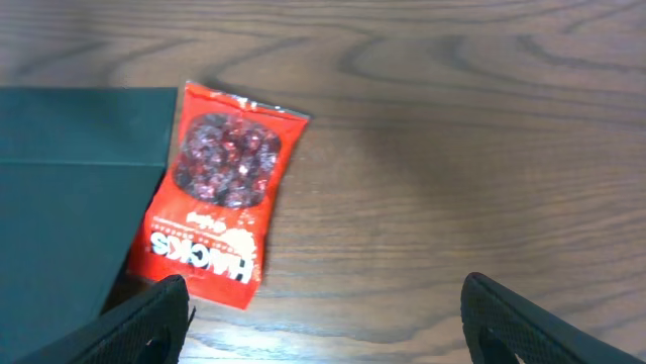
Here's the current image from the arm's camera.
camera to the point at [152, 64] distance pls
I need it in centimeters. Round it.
Somewhere near 32 centimeters.
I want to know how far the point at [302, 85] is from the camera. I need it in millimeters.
I'd estimate 309 millimeters.
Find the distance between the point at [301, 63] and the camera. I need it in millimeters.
Roughly 314 millimeters.
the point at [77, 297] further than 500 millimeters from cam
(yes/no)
No
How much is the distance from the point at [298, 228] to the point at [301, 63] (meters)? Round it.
It's about 0.16 meters.
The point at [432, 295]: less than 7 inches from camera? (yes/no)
No
